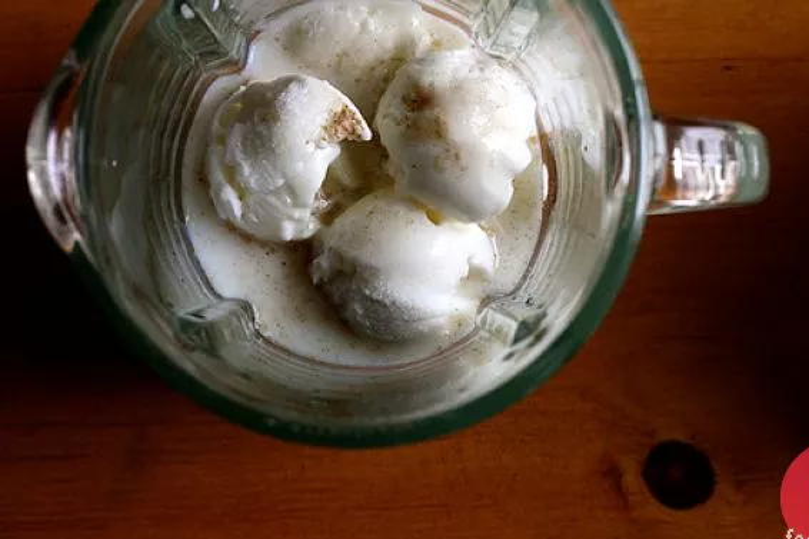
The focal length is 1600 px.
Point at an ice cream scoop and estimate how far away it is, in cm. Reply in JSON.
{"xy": [402, 269], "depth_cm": 45.9}
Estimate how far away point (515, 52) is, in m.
0.49
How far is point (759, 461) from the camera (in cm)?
52.5
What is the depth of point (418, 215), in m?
0.46
